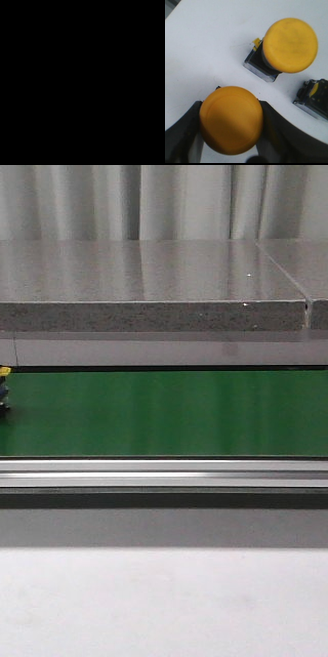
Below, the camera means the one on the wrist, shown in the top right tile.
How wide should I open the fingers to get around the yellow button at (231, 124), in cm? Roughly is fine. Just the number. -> 4
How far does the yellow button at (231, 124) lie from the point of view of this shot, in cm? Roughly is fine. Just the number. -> 10
